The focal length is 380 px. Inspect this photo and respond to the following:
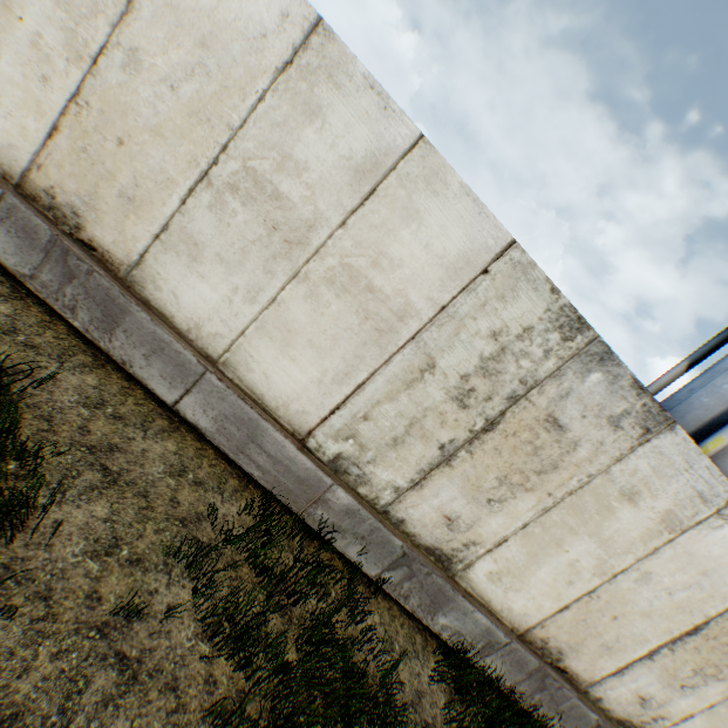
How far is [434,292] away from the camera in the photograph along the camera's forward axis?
3.57 metres

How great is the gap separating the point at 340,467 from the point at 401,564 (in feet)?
4.71

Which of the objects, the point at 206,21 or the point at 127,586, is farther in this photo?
the point at 206,21

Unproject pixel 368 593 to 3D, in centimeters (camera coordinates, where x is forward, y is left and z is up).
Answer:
(456, -6, -277)

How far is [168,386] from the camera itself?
395cm

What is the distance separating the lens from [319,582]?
3.87m

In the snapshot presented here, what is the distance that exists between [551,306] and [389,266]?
1.57m

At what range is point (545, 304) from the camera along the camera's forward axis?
140 inches

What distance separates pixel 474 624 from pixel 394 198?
4969 mm

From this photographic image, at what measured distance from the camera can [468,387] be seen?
382 centimetres

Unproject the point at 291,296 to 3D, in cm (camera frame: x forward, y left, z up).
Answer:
(365, 71, 66)

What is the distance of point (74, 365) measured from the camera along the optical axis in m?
3.68

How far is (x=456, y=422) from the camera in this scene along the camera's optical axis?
3.94 m

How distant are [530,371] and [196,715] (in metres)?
3.76

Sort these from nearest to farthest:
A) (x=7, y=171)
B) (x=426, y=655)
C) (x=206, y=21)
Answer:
(x=206, y=21) < (x=7, y=171) < (x=426, y=655)

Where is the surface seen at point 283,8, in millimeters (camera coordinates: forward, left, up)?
(2984, 650, 2862)

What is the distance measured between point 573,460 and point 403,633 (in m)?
2.86

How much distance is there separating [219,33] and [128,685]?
477 cm

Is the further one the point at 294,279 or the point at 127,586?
the point at 294,279

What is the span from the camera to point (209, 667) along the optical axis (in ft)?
8.93

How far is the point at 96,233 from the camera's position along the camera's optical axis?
357 centimetres

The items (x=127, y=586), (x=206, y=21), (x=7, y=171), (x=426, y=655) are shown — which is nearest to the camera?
(x=127, y=586)

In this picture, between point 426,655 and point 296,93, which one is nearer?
point 296,93
